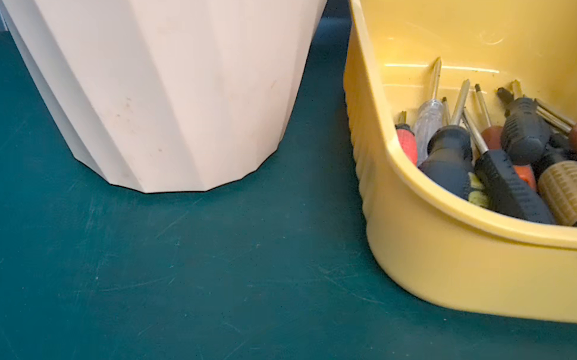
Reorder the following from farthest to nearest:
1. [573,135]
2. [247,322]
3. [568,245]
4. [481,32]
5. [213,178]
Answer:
[481,32], [573,135], [213,178], [247,322], [568,245]

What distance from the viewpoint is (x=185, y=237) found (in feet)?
0.657

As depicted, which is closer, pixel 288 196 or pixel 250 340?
pixel 250 340

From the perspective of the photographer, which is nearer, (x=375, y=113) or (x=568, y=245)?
(x=568, y=245)

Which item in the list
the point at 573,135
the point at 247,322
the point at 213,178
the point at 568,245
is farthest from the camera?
the point at 573,135

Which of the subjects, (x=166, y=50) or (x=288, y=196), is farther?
(x=288, y=196)

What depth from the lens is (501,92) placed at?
0.316 meters

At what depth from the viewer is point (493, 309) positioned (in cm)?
18.2

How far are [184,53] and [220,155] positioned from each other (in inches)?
2.28

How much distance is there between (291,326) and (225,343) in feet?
0.100

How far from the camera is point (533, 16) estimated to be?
315 mm

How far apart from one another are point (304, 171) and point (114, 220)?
11.2 cm

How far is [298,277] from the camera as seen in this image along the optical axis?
192mm

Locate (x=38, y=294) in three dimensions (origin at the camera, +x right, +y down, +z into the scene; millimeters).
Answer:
(-119, 51, 167)

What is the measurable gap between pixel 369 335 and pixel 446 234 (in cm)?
5.2

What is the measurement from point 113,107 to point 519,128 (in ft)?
0.689

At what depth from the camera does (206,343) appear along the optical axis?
0.162 m

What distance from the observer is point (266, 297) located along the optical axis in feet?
0.599

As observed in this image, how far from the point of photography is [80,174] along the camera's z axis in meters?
0.222

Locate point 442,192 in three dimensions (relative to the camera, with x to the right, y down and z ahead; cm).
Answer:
(5.2, 0.5, 15.5)

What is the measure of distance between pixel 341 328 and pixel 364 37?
0.135 meters

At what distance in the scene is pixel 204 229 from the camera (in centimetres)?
20.5

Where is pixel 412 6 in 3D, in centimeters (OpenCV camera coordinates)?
(8.1, -10.9, 31.3)
